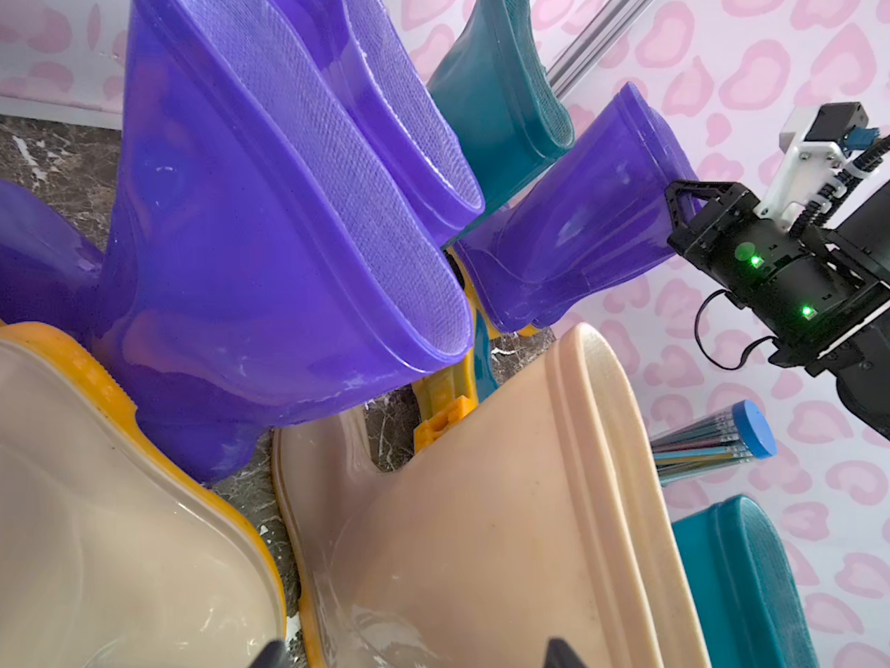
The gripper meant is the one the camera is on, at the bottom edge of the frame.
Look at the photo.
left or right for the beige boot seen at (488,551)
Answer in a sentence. The beige boot seen at (488,551) lies to the gripper's right.
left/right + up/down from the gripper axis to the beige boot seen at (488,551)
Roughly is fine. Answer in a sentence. In the gripper's own frame, pointing the fingers straight at the beige boot seen at (488,551) calls for a shift of 1 in right and 3 in down.
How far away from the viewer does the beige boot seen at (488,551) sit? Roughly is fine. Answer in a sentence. The range from the camera to the beige boot seen at (488,551) is 9 in.
